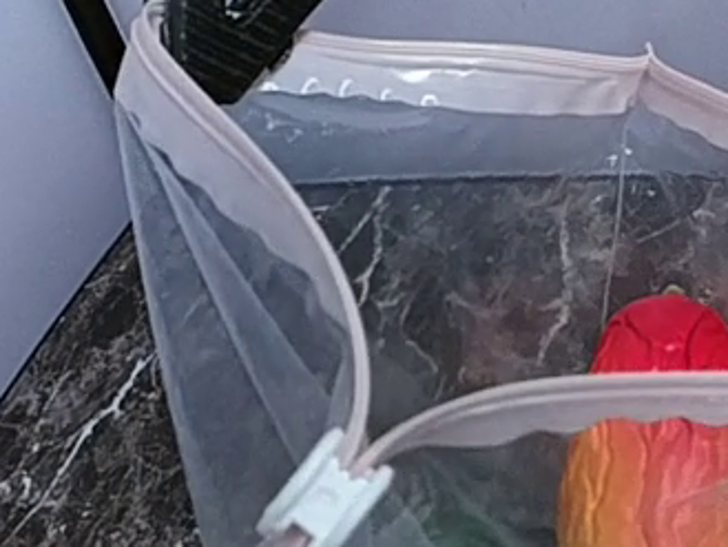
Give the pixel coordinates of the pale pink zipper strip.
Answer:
[678,395]

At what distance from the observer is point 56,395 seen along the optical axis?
2.057ft

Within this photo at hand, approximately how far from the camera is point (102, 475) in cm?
53.8

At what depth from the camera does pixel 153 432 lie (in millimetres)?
555

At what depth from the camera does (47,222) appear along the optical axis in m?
0.742

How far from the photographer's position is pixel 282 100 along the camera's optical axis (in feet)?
0.575

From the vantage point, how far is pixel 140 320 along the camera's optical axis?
0.670 m

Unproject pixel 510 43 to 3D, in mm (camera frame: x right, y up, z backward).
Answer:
(126, 204, -641)

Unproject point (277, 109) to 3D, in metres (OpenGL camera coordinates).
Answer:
(-0.021, 0.039, -0.177)

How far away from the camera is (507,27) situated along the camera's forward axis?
0.632 m

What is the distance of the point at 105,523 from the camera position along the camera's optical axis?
1.644 feet
